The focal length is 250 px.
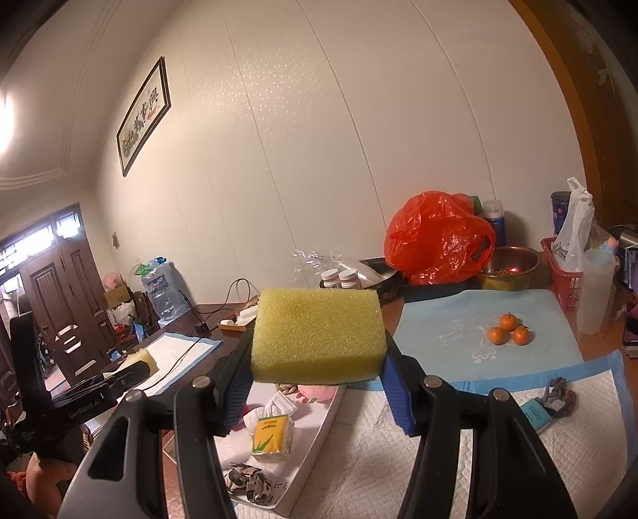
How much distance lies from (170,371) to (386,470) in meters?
0.836

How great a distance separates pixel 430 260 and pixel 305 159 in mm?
584

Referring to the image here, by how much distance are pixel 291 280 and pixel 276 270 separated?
8.6cm

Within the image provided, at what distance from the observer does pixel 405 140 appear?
665 millimetres

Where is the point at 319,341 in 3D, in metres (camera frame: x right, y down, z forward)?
(0.001, 0.030, 0.099)

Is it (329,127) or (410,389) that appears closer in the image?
(410,389)

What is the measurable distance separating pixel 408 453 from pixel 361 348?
10.63 inches

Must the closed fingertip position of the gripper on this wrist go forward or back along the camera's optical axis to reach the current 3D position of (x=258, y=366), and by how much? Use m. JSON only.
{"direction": "back", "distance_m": 0.036}

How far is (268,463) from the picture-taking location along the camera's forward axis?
26.0 cm

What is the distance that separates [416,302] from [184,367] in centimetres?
81.1

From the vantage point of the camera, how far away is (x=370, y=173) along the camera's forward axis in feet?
2.517

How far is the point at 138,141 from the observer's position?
54.39 inches

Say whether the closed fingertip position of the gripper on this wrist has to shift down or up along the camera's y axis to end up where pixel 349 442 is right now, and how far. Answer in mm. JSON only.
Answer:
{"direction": "down", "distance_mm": 212}

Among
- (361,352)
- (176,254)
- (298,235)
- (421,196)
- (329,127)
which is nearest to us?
(361,352)

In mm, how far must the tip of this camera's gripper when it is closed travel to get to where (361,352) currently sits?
38

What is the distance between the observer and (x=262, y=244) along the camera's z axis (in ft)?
3.652

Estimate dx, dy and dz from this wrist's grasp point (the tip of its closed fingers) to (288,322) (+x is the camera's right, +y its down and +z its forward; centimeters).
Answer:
(-1.3, -1.4, -2.5)

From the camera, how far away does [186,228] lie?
1384 millimetres

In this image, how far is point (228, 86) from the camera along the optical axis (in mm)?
861

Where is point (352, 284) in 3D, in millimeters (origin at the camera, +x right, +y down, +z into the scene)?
(96, 38, 663)

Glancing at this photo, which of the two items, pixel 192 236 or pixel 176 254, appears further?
pixel 176 254

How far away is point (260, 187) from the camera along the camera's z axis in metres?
1.001

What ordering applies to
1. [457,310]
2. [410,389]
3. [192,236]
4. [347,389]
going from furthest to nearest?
[192,236] → [457,310] → [347,389] → [410,389]

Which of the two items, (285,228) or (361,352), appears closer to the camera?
(361,352)

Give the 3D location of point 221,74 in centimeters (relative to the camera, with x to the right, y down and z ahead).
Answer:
(-46.5, -95.2, 84.8)

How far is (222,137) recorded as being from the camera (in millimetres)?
989
